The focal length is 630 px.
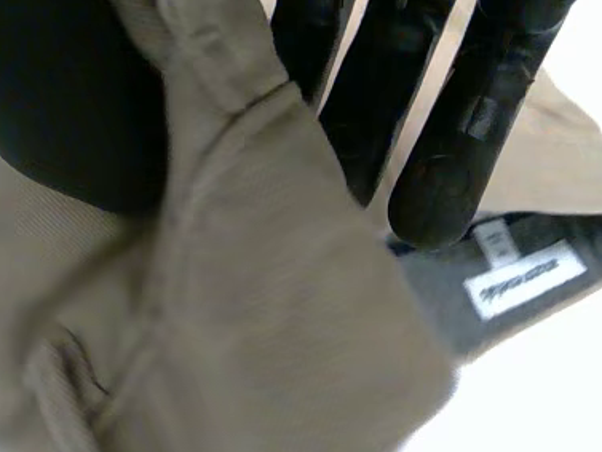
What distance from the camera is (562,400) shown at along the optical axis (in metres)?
0.258

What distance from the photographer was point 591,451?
0.252 meters

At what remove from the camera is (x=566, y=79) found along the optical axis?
1.292 ft

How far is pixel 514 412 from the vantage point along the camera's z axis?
9.52 inches

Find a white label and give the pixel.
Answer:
(526, 283)
